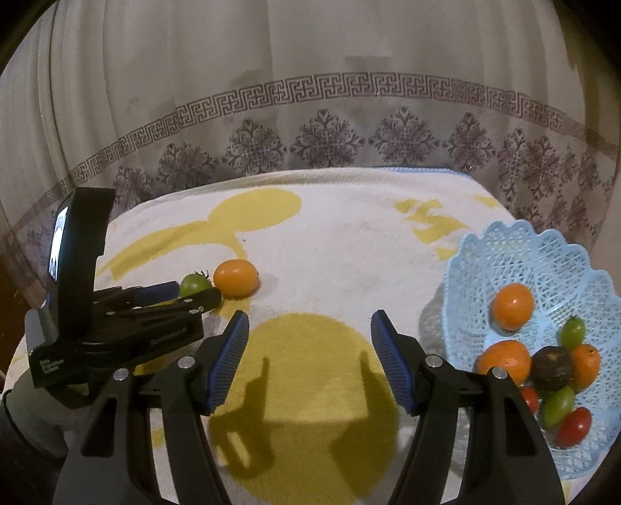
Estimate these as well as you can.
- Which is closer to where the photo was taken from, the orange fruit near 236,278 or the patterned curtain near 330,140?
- The orange fruit.
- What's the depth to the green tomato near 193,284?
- 0.207 metres.
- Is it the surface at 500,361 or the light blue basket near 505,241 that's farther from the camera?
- The light blue basket near 505,241.
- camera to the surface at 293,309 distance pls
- 0.202 metres.
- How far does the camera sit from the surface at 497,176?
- 0.357 metres.
